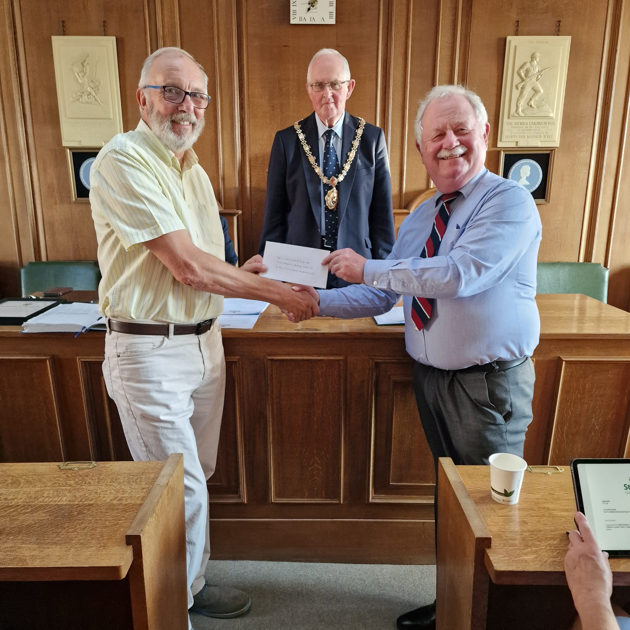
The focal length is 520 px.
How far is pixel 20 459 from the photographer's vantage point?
2.14m

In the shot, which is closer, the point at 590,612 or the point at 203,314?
the point at 590,612

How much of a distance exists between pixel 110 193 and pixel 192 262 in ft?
1.02

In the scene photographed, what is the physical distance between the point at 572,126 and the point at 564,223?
73cm

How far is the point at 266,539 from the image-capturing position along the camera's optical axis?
2.24m

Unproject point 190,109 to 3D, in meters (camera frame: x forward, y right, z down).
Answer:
(1.67, -0.40, -0.66)

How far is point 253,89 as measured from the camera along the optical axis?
3.87 m

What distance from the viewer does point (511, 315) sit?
1.58 metres

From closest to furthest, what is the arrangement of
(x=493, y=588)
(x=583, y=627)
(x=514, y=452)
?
(x=583, y=627)
(x=493, y=588)
(x=514, y=452)

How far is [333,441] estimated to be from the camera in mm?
2123

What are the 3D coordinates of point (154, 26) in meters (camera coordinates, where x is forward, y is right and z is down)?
(3.76, -1.16, -2.08)

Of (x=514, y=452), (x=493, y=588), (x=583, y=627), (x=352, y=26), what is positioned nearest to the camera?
(x=583, y=627)

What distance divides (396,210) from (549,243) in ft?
4.28

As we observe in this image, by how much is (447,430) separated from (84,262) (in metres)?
3.12

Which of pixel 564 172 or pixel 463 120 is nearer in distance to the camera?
pixel 463 120

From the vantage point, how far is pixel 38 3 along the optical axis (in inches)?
147

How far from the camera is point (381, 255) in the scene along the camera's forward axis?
2812mm

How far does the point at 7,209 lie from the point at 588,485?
174 inches

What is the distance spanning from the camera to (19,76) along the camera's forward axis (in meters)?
3.88

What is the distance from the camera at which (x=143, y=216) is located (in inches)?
60.6

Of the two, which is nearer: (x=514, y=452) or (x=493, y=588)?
(x=493, y=588)

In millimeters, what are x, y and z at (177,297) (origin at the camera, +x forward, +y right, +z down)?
(1683, -445, -55)

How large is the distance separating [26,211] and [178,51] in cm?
309
